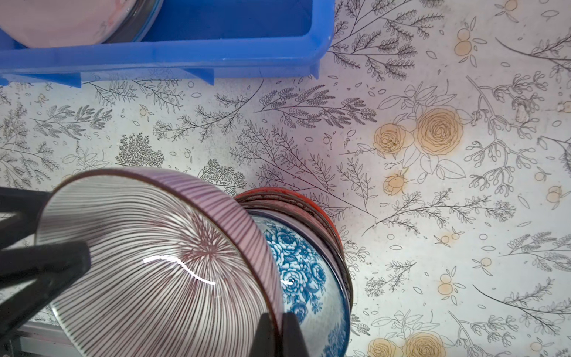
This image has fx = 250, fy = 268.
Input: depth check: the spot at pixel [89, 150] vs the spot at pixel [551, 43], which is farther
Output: spot at pixel [89, 150]
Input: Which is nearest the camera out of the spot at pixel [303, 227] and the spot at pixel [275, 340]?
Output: spot at pixel [275, 340]
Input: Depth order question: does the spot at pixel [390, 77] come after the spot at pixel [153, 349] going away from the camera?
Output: yes
